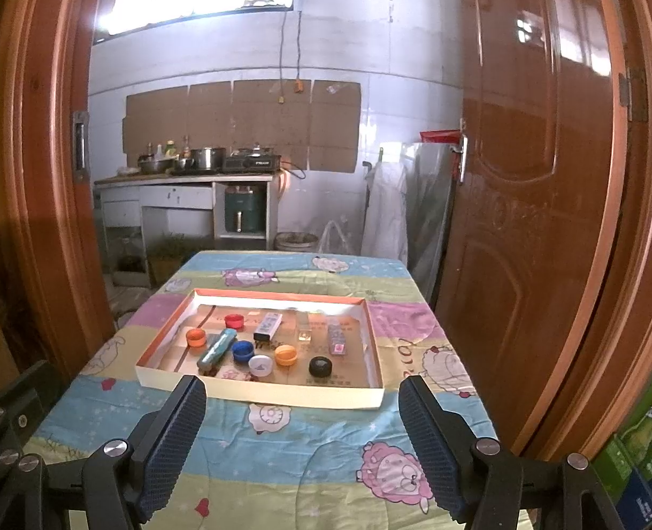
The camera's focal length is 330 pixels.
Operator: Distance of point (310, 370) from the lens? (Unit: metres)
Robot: 0.406
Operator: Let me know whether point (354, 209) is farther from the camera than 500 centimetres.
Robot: no
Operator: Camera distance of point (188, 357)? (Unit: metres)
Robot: 0.410
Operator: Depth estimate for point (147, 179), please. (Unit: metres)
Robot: 1.722
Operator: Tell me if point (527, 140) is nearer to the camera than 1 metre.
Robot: yes
